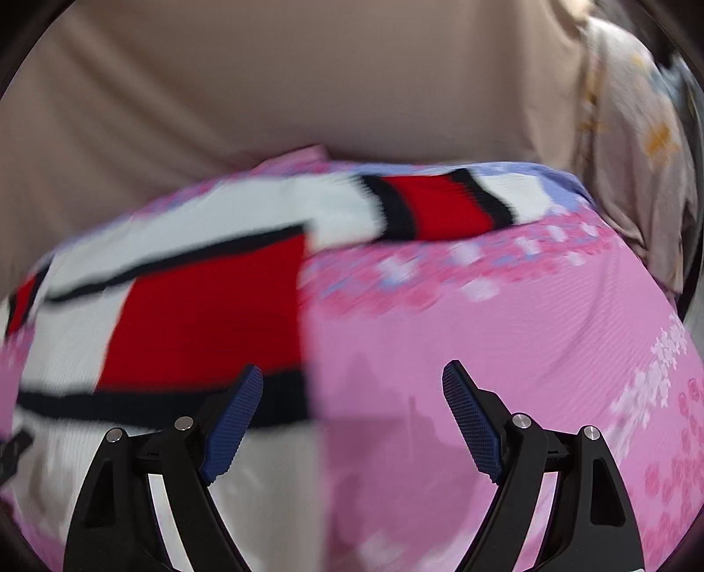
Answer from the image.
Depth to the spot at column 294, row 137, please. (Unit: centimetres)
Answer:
Approximately 44.6 centimetres
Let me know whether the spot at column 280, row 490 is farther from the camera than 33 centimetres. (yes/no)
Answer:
No
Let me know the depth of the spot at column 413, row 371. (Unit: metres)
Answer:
Approximately 0.211 metres
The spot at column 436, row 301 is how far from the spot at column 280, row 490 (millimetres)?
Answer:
Approximately 214 millimetres
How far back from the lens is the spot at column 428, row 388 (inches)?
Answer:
Approximately 7.8 inches
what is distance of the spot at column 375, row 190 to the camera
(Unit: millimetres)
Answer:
Approximately 375 millimetres
